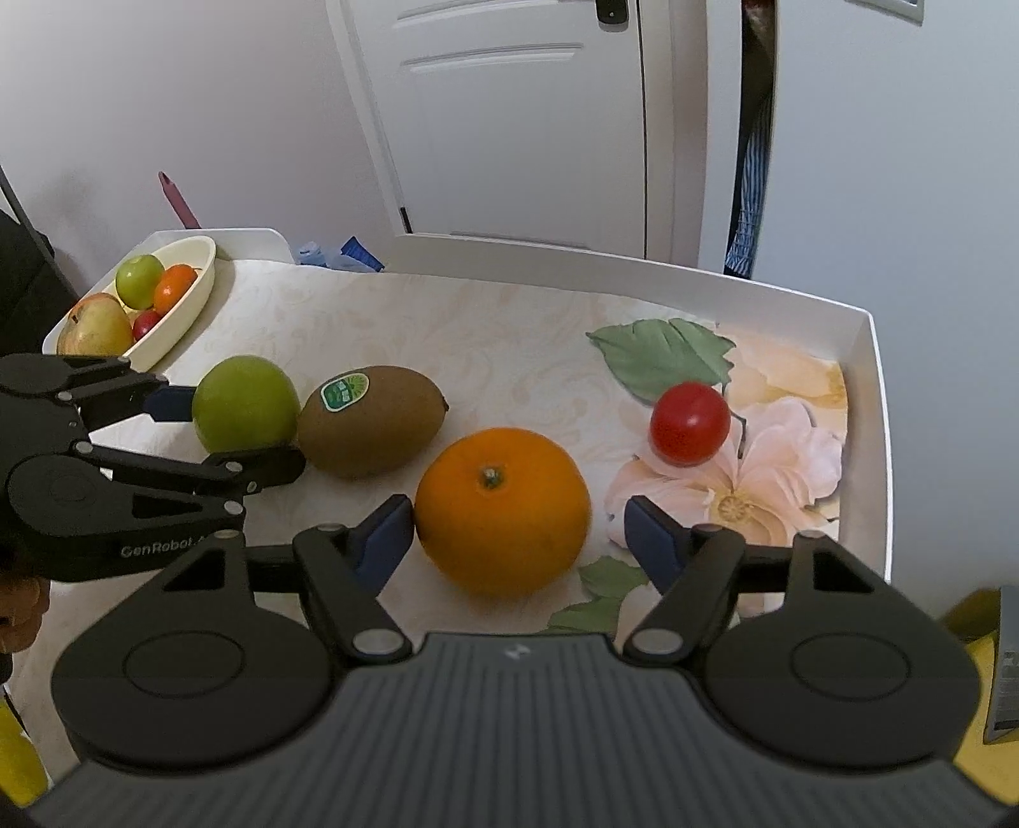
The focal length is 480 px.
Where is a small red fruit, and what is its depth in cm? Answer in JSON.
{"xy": [690, 422], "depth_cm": 17.2}
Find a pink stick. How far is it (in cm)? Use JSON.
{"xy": [179, 201], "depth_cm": 52.1}
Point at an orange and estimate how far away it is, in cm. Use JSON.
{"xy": [504, 510], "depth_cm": 13.8}
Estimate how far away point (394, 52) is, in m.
0.99
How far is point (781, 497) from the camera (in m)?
0.16
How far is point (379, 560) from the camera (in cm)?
10.7
